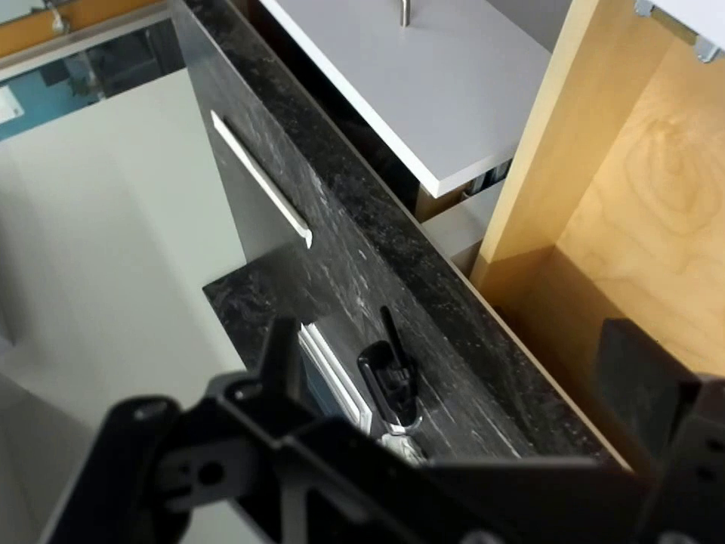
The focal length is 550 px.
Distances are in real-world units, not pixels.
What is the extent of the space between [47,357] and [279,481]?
3.452 ft

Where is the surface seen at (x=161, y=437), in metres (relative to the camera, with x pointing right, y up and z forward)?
(-0.036, -0.030, 0.098)

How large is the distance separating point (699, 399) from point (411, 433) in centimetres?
43.1

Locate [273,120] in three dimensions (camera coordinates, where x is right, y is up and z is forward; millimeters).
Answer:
(-79, 134, 489)

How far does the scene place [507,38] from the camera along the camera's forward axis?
49.0 centimetres

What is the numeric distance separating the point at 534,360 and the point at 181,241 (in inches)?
35.31

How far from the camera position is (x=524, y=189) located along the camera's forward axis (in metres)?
0.357

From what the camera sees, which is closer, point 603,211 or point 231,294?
point 603,211

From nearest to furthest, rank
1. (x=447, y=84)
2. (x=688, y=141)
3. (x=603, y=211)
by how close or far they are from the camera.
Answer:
1. (x=688, y=141)
2. (x=603, y=211)
3. (x=447, y=84)

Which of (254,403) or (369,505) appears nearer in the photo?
(369,505)

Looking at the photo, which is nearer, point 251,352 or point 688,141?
point 688,141

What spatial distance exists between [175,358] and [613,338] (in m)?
0.926

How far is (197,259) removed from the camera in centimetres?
108.6

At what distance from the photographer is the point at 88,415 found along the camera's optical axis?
0.923 meters

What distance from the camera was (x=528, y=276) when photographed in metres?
0.454

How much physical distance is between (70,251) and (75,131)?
35.2 centimetres

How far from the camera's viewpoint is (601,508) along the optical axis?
0.285 ft

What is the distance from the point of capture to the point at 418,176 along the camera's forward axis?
16.48 inches

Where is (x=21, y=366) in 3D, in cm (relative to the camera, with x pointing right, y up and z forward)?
(-61.5, -17.1, 97.6)

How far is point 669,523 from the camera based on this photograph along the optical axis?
0.073 metres

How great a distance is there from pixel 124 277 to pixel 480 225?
847 millimetres

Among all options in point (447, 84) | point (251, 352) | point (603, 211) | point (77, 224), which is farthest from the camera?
point (77, 224)

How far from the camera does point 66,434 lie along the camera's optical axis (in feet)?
2.975
